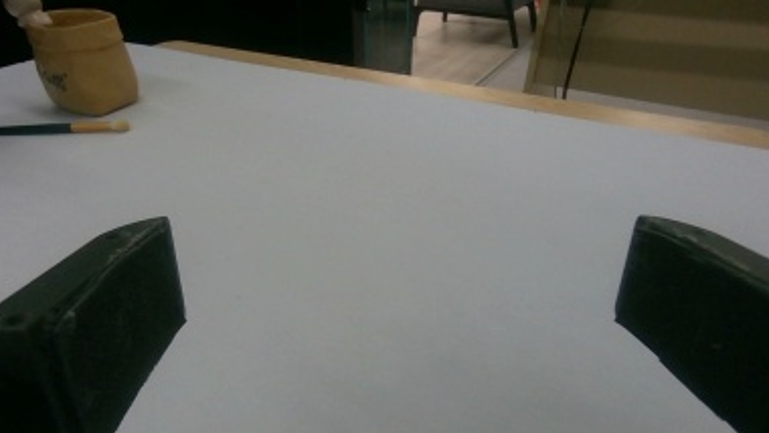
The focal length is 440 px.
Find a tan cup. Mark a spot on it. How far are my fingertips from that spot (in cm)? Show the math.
Where the fingertips would meet: at (402, 268), depth: about 11.2 cm
Tan cup: at (86, 73), depth: about 38.5 cm
Forward = object depth - fingertip depth = 38.5 - 11.2 = 27.3 cm
Right of the fingertips: about -25.7 cm
Down from the fingertips: about -15.5 cm
Total distance = sqrt(forward^2 + right^2 + down^2) = sqrt(27.3^2 + (-25.7)^2 + (-15.5)^2) = 40.6 cm
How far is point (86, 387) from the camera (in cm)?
6.1
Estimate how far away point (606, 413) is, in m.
0.165
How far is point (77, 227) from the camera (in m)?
0.269
